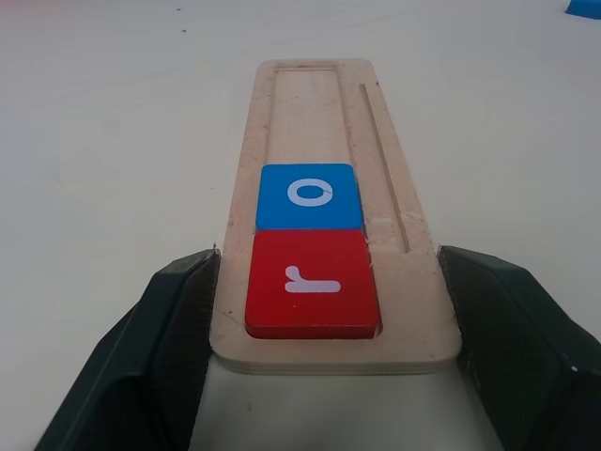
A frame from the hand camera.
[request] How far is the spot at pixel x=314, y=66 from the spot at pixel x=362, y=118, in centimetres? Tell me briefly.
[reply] Estimated: 5.7 cm.
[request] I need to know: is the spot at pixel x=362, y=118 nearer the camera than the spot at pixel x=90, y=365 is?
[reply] nope
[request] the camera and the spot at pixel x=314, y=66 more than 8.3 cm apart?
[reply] yep
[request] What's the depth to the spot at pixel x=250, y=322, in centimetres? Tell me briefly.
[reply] Somewhere near 8.5 cm.
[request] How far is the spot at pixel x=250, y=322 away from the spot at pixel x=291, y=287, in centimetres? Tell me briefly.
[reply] It's about 1.4 cm.
